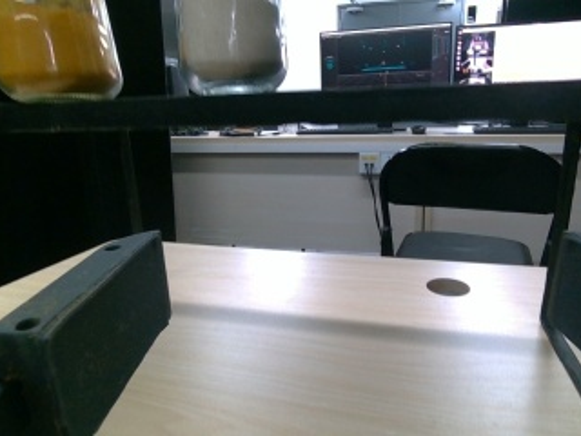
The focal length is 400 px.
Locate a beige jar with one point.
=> (231, 42)
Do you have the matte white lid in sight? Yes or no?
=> no
